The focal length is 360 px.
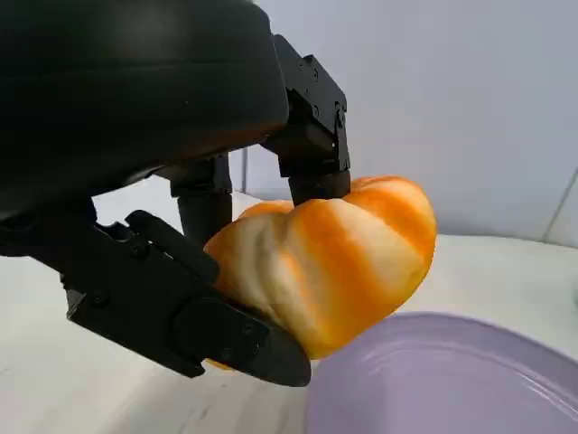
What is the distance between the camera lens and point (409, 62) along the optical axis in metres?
0.388

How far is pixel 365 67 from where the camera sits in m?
0.401

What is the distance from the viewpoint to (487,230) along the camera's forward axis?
1.521ft

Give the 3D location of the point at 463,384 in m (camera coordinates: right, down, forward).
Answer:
(0.112, 0.110, 0.233)

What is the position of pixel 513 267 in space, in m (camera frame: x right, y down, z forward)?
(0.248, 0.055, 0.398)

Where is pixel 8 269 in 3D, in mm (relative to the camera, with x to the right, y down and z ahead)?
(-244, 44, 301)

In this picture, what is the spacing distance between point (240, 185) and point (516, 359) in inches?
15.19

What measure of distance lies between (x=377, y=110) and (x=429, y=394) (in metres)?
0.312

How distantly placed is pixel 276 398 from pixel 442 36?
0.376m

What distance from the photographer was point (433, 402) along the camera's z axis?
0.723 feet

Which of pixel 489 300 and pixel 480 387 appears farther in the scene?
pixel 489 300

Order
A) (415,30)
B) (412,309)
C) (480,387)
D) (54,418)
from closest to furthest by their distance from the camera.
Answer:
1. (54,418)
2. (480,387)
3. (412,309)
4. (415,30)

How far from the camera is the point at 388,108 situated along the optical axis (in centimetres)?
41.7

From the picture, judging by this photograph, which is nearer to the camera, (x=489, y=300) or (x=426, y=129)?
(x=489, y=300)

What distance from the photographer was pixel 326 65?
410 mm

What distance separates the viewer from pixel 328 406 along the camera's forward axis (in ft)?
0.653

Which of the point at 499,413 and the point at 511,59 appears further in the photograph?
the point at 511,59

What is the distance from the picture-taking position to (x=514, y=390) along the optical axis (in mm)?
230

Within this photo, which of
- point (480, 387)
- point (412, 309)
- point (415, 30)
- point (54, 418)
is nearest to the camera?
point (54, 418)

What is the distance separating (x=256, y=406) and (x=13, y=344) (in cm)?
16.5

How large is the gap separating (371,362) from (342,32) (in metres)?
0.338

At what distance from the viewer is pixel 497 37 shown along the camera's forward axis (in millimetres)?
357
